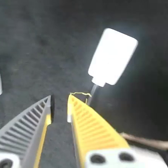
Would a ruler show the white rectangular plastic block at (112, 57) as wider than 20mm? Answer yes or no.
yes

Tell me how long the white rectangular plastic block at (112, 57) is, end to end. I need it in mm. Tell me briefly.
60mm or so.

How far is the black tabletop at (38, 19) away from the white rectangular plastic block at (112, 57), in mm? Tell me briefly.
Around 87mm.

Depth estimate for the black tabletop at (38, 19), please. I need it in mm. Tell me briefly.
Depth: 185mm.

